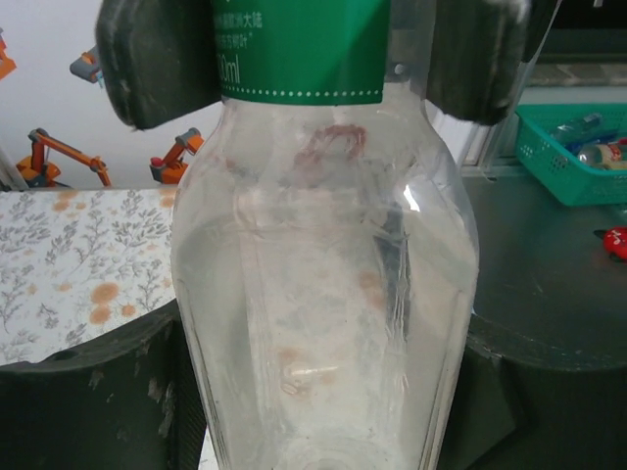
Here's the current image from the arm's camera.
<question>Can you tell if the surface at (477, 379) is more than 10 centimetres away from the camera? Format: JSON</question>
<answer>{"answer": false}</answer>
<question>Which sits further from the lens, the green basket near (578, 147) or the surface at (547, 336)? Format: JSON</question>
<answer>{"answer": "green basket near (578, 147)"}</answer>
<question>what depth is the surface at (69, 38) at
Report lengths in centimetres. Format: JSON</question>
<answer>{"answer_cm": 63.2}</answer>
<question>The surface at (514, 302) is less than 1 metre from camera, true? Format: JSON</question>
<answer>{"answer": true}</answer>
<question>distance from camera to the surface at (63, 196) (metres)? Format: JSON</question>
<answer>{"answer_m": 0.743}</answer>
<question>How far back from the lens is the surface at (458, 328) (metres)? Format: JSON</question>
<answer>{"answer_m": 0.089}</answer>
